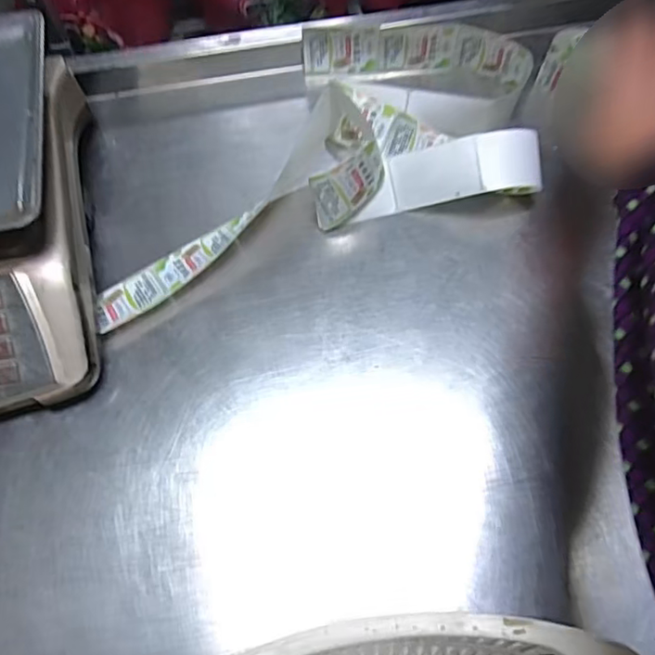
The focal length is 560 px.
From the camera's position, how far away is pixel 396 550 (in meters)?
0.438

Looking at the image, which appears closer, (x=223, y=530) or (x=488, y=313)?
(x=223, y=530)

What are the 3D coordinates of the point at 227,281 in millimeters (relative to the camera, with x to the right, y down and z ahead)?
(-94, -43, 530)

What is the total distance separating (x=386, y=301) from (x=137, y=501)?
0.266m

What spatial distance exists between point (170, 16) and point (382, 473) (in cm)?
149.1

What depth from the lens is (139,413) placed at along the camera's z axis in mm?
470

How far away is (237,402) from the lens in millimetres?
475

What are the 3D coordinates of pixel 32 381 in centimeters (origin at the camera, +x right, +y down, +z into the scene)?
(-23.2, 4.3, 44.4)

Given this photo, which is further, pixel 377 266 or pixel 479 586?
pixel 377 266

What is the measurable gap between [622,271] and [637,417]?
93mm

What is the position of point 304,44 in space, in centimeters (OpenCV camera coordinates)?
(-2.4, -30.5, 60.8)

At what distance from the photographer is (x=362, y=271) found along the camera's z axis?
0.521m

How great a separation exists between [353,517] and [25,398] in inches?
10.84

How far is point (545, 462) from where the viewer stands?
0.458 metres

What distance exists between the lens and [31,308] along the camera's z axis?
43.5 centimetres

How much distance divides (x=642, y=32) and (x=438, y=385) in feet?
1.095

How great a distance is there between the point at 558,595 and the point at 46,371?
1.389 ft

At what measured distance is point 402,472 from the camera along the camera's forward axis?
459 mm

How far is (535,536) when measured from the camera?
0.433 meters

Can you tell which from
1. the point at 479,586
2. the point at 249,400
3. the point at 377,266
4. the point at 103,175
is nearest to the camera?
the point at 479,586

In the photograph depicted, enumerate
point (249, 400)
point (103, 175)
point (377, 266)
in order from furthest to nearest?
1. point (103, 175)
2. point (377, 266)
3. point (249, 400)

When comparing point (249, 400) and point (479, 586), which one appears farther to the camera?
point (249, 400)

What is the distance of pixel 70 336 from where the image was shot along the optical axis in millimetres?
451
